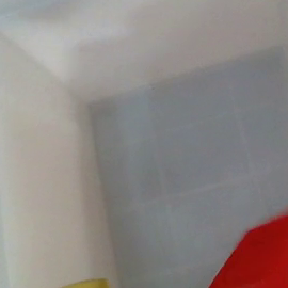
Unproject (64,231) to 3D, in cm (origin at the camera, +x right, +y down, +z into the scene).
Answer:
(-2.8, 3.1, 15.3)

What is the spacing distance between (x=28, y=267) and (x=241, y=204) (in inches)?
3.67

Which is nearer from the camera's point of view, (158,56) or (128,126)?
(158,56)

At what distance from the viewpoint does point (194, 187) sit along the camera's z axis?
18.8 centimetres

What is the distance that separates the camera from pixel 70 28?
148 mm

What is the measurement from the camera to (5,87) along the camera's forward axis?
0.142 meters

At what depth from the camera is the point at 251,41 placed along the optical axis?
176 mm

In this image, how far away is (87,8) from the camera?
139 millimetres

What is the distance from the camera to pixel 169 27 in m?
0.158

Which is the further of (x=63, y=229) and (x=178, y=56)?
(x=178, y=56)

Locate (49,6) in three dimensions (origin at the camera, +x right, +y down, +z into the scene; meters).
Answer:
(-0.030, -0.044, 0.139)

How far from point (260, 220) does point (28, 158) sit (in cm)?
9.8

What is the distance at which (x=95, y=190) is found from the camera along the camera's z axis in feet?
0.637

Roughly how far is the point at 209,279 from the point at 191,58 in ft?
0.318

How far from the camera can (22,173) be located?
138mm

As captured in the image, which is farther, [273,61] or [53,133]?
[273,61]

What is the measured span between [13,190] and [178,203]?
0.080 meters
